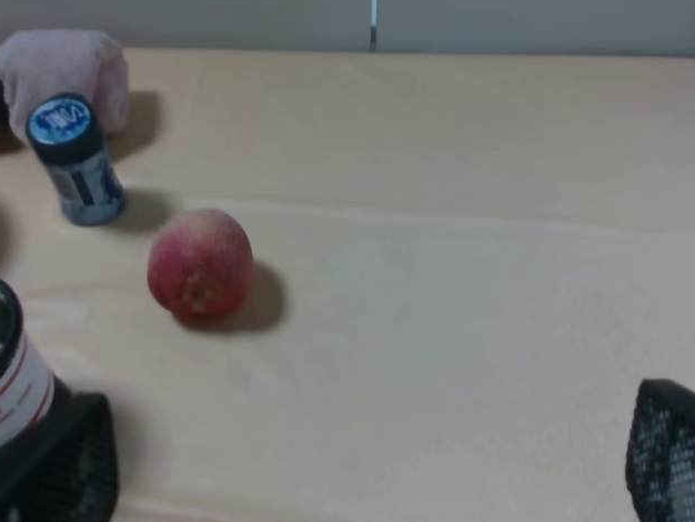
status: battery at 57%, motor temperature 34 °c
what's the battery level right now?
the battery is at 57%.

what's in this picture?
a reddish peach-like fruit on a pale tabletop, with a small blue container, a pink cloth and a partly visible white container with a dark lid to the left, and dark gripper fingers at the edges.

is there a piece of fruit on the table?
yes, there's a fruit sitting on the table.

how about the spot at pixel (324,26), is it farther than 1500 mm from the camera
No.

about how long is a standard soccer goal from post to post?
about 7.3 meters

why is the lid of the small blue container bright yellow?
it's not yellow, it's blue and black.

